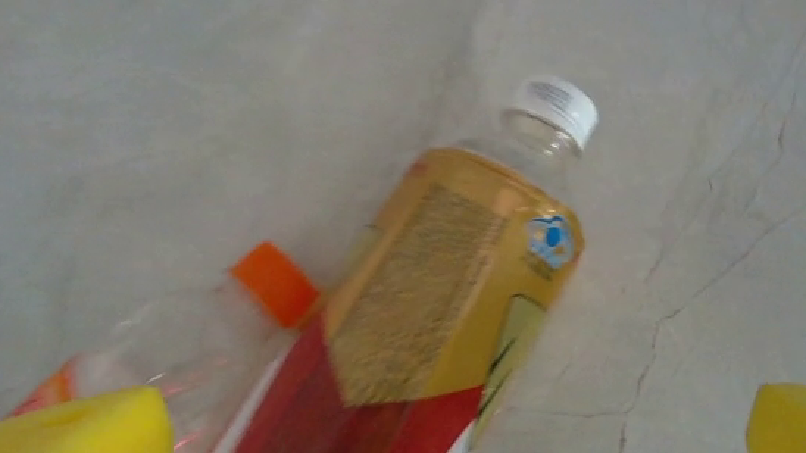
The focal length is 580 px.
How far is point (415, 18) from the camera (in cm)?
25.9
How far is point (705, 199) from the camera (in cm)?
23.2
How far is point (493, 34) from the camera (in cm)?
25.5
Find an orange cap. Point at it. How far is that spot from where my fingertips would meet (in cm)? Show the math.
Where the fingertips would meet: pixel (458, 417), depth ~ 9.3 cm
Orange cap: pixel (272, 284), depth ~ 19.4 cm
Forward = object depth - fingertip depth = 19.4 - 9.3 = 10.1 cm
Right of the fingertips ~ -6.2 cm
Down from the fingertips ~ -0.6 cm
Distance = sqrt(forward**2 + right**2 + down**2) = sqrt(10.1**2 + (-6.2)**2 + (-0.6)**2) = 11.9 cm
